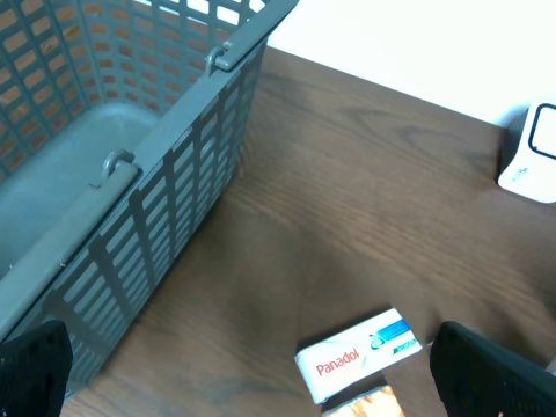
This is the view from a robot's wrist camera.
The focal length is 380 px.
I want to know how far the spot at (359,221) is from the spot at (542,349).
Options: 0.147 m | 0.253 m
0.253 m
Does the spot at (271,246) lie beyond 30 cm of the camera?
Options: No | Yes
Yes
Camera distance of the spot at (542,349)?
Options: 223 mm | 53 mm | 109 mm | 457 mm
457 mm
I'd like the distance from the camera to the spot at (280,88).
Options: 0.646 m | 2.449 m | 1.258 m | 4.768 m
0.646 m
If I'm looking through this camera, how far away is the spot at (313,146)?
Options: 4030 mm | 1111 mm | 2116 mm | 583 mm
583 mm
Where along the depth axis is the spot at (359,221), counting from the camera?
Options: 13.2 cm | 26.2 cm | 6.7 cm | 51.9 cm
51.9 cm
